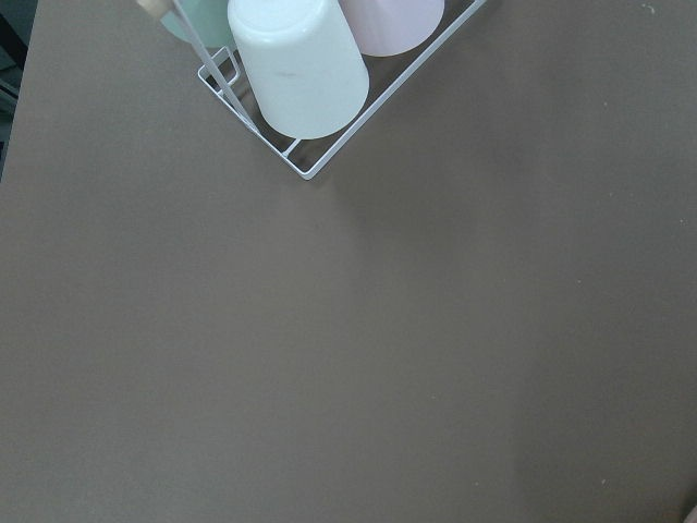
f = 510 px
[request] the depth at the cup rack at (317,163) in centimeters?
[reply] Approximately 40.7 cm
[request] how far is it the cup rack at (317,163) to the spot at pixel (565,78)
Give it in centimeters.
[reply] Approximately 21.2 cm
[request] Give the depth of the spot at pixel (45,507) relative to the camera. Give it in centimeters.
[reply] Approximately 39.6 cm
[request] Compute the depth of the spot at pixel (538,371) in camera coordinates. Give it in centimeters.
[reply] Approximately 38.0 cm
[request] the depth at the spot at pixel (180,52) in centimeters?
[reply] Approximately 44.2 cm
